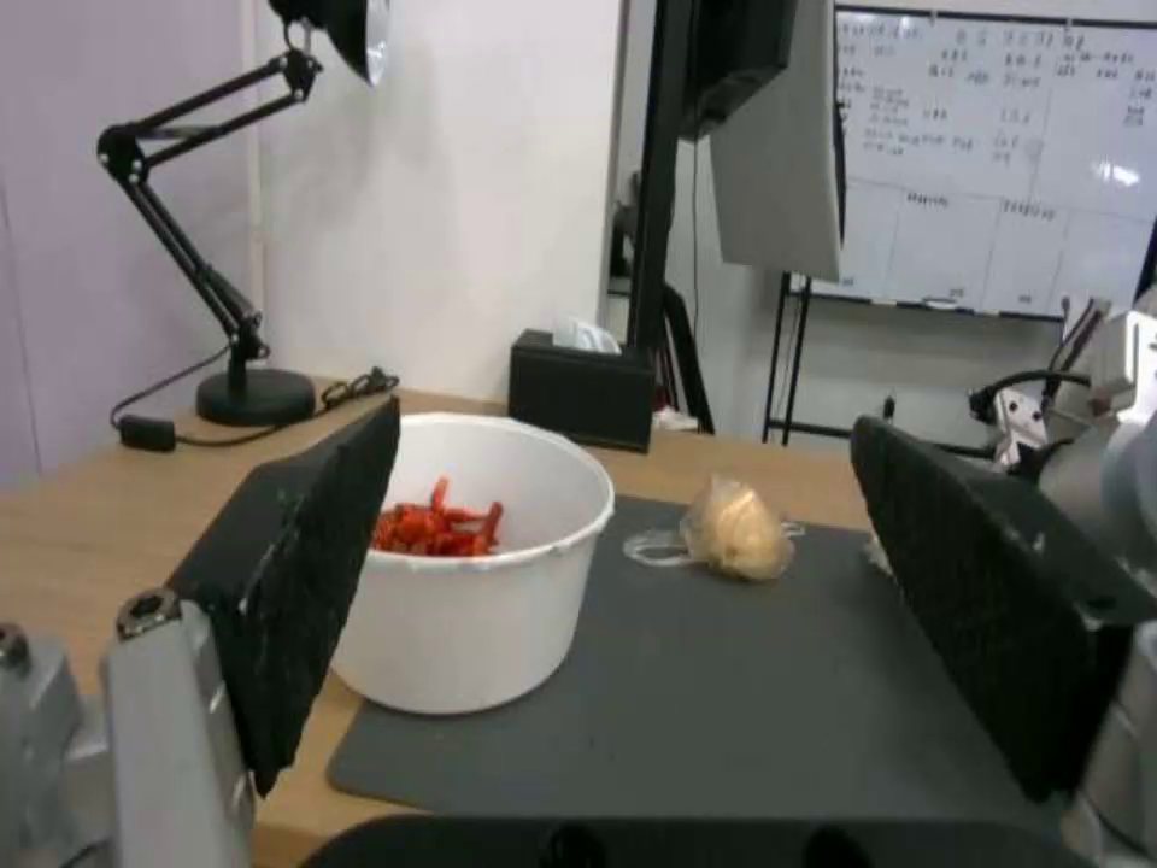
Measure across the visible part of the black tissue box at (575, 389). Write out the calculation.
True span ≈ 19.0 cm
Edge pixels: (510, 377), (651, 405)
Span in pixels = √((651 − 510)² + (405 − 377)²) = 144 px
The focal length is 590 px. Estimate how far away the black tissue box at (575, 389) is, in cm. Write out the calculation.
Distance = focal length × true span / span in pixels = 590 × 19.0 / 144 = 77.8 cm
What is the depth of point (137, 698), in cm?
6.5
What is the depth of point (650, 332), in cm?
103.3
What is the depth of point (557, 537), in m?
0.472
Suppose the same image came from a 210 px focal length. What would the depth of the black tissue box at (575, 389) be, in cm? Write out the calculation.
Distance = focal length × true span / span in pixels = 210 × 19.0 / 144 = 27.7 cm
